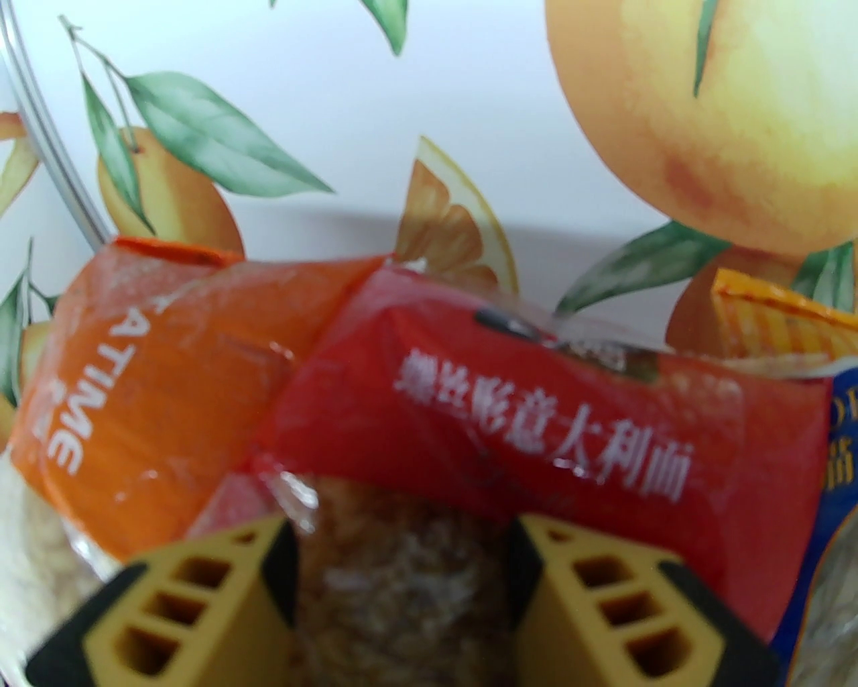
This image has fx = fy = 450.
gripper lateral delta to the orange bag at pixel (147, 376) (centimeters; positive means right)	-8.8
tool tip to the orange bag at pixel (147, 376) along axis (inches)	2.1
